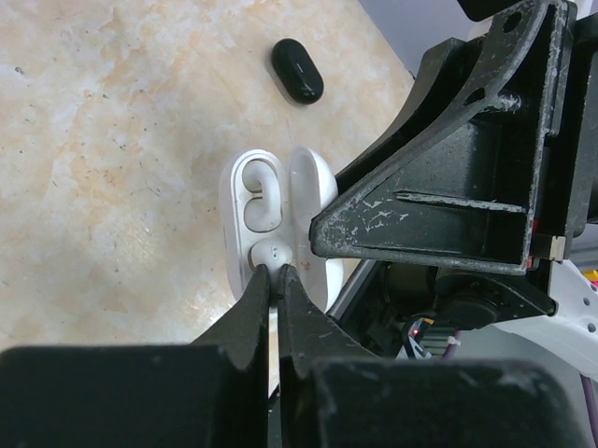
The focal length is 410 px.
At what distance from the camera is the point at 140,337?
0.913ft

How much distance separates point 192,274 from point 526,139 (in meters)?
0.239

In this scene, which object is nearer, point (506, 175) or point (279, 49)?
point (506, 175)

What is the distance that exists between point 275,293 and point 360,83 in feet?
1.293

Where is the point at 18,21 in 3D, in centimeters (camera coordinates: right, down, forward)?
(-20.0, -14.4, 27.3)

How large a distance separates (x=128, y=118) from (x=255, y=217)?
8.18 inches

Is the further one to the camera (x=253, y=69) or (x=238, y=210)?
(x=253, y=69)

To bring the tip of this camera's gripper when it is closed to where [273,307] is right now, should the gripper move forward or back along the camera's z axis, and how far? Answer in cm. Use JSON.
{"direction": "back", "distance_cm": 2.5}

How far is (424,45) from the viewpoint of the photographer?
524mm

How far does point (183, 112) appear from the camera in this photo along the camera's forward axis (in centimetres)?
33.3

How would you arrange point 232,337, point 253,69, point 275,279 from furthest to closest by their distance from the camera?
point 253,69
point 275,279
point 232,337

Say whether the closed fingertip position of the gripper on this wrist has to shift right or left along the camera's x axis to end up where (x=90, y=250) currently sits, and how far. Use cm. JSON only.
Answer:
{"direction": "left", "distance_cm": 13.6}

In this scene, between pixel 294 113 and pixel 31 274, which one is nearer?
pixel 31 274

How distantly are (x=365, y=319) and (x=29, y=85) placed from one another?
33.3cm

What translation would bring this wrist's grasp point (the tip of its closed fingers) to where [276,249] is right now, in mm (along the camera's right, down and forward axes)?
(0, -10, 3)

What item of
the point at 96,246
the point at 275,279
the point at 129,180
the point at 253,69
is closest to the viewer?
the point at 275,279

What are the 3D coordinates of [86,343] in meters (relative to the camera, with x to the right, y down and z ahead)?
(-0.141, 0.079, 0.258)

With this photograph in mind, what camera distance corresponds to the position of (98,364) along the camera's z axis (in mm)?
32

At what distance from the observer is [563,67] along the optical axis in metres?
0.150

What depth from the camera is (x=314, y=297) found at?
152 mm

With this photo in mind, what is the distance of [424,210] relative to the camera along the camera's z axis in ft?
0.503

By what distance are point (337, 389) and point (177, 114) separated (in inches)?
12.91

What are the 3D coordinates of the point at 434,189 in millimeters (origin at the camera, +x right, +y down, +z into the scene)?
(50, -13, 154)

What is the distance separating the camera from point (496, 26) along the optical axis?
16.0cm

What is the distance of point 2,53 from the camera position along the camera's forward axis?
263 millimetres

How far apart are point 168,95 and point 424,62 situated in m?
0.213

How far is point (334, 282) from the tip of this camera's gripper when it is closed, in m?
0.021
